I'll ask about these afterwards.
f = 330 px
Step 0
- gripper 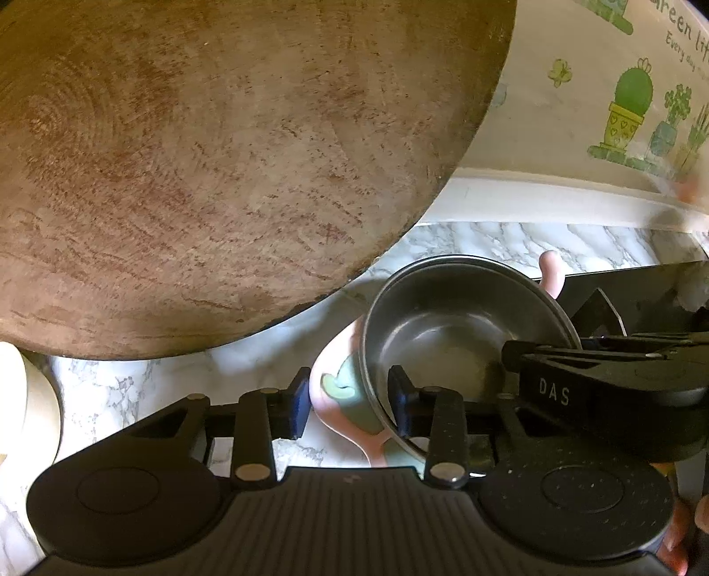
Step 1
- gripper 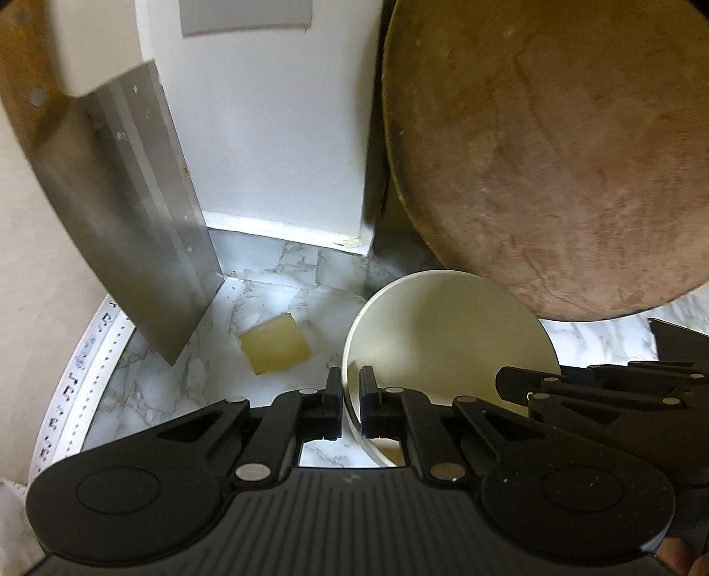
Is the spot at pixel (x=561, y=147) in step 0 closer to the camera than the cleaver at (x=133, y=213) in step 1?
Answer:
no
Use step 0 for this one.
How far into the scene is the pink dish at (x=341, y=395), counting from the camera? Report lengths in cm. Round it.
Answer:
14
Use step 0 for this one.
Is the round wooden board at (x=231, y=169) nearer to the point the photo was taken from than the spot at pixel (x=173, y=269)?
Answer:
yes
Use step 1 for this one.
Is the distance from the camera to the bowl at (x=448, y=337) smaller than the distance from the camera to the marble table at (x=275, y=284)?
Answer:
yes
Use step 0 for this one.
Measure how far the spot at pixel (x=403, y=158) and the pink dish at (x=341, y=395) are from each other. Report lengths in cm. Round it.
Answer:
11
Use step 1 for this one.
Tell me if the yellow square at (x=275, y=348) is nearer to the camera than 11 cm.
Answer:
no
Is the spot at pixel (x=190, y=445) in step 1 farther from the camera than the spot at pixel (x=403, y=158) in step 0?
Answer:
no
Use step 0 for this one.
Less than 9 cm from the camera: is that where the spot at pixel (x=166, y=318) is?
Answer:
no
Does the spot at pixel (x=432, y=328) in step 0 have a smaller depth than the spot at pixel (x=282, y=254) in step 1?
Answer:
yes
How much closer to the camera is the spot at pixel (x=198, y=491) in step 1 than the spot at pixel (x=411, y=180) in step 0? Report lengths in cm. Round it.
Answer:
10
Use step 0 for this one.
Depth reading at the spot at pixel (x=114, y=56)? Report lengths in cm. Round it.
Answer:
7
